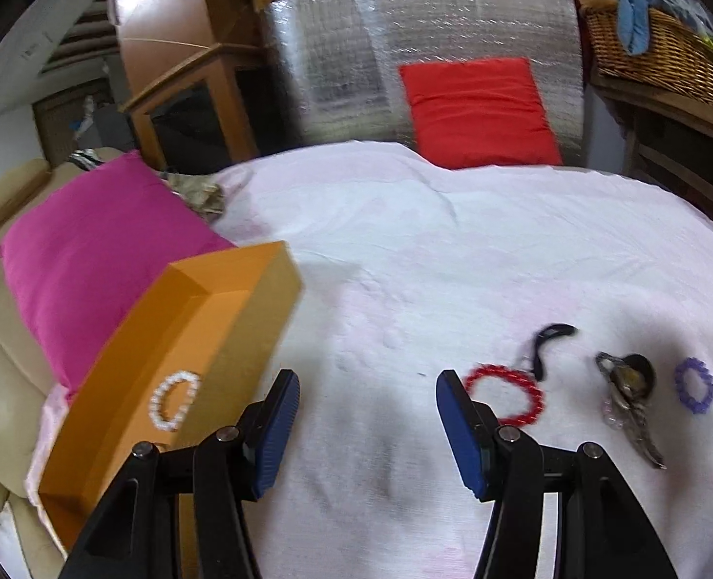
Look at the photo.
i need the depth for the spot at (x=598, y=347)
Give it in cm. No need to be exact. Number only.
19
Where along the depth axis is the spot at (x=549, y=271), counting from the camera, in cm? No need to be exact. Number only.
27
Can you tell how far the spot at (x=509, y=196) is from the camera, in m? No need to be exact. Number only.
0.42
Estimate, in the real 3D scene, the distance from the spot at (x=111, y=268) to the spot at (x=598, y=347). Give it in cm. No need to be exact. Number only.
59
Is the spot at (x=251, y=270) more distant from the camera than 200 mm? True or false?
True.
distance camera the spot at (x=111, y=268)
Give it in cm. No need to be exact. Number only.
33
